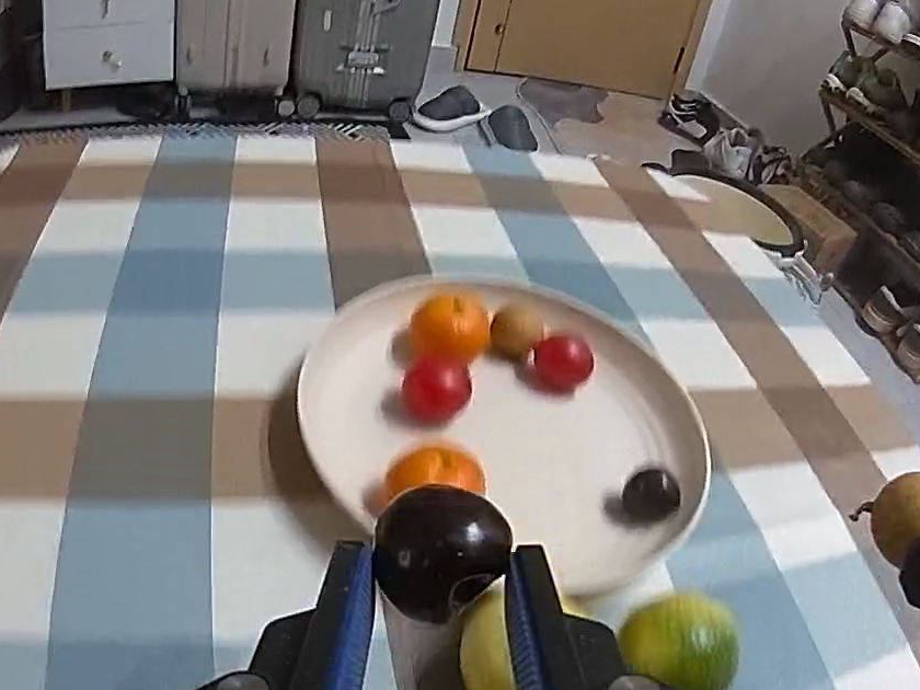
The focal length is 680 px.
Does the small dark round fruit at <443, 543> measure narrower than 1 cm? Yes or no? No.
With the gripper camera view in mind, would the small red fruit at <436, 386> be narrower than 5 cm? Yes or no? Yes.
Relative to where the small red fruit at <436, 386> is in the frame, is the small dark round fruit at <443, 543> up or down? Down.
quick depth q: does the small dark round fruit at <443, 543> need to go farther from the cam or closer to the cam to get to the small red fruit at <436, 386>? Farther.
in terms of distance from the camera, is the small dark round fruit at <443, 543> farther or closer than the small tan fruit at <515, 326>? Closer.
